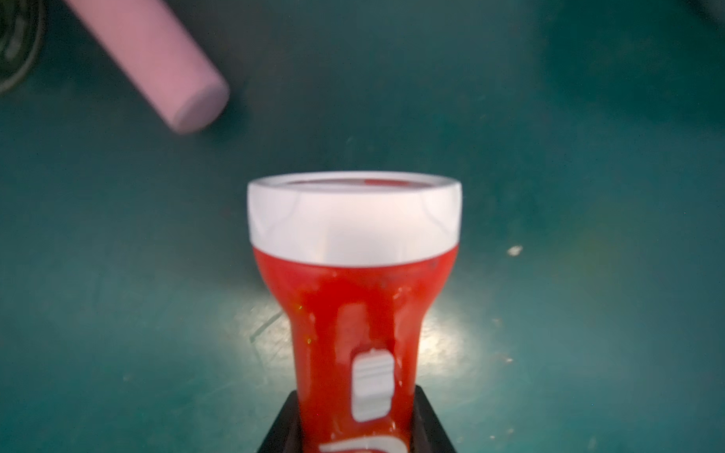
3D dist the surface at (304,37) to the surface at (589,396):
25.1 cm.
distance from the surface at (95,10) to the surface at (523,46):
16.3 cm.
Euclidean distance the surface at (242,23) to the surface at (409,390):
13.9 cm.
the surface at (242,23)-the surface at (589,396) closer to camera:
The surface at (242,23).
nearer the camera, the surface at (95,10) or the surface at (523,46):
The surface at (95,10).
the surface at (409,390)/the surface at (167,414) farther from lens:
The surface at (167,414).
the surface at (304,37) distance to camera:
11.3 cm.
